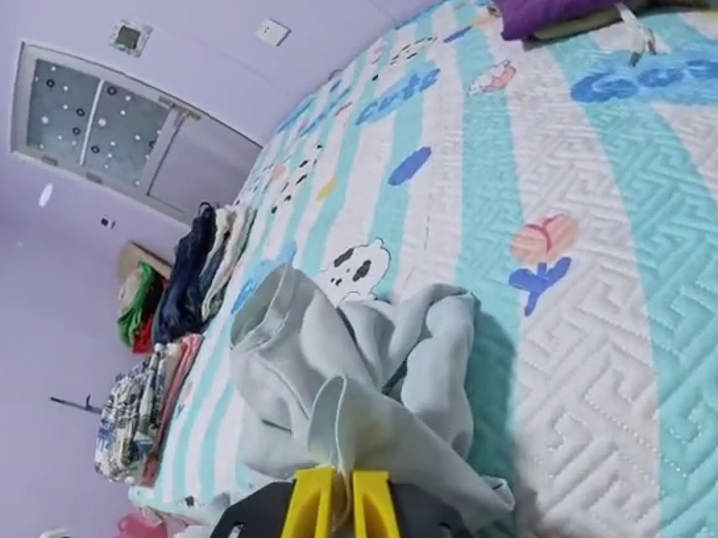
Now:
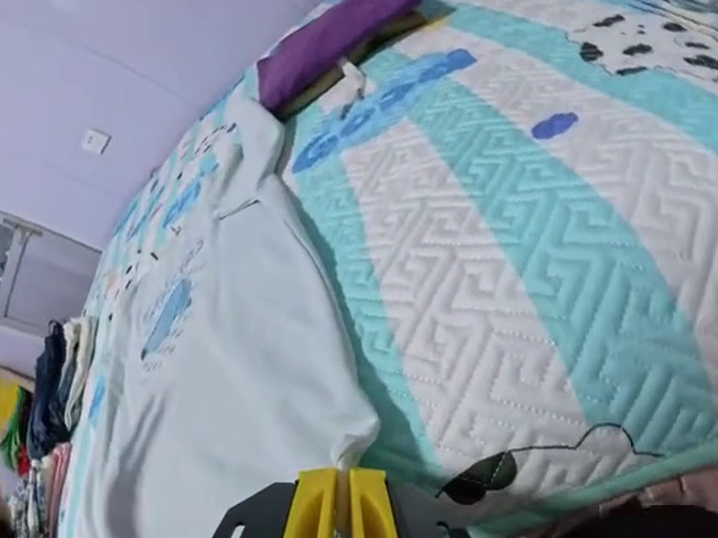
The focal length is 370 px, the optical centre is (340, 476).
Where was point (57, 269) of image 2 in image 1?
[210, 157]
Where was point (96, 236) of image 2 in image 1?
[259, 130]
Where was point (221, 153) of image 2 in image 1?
[438, 62]
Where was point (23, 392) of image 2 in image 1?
[153, 273]
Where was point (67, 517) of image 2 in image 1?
[185, 416]
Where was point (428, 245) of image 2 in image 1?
out of view
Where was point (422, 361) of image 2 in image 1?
out of view
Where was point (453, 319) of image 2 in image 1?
out of view
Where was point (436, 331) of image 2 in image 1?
out of view
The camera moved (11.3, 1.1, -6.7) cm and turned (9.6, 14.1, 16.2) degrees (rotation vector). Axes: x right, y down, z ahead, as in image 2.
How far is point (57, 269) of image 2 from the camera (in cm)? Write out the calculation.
Same point in image 1: (210, 157)
Lens distortion: too large to triangulate
Estimated depth ≈ 150.9 cm
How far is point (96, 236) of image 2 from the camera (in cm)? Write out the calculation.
Same point in image 1: (259, 130)
Lens distortion: too large to triangulate
Estimated depth ≈ 140.3 cm
